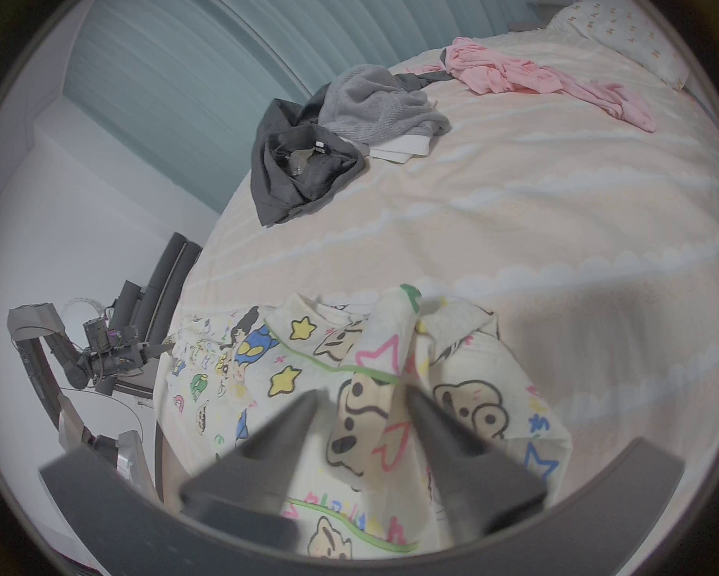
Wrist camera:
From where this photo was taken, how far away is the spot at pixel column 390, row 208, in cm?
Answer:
18.6 cm from the camera.
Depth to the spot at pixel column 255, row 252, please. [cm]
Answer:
The depth is 32.1 cm.
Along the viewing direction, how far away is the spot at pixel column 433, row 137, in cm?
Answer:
The camera is 20.7 cm from the spot at pixel column 433, row 137.
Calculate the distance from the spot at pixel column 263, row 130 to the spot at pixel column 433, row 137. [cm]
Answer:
Roughly 26.0 cm.
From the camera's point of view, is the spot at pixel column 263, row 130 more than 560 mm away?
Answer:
no
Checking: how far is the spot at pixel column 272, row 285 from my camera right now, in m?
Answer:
I'd estimate 0.242 m.
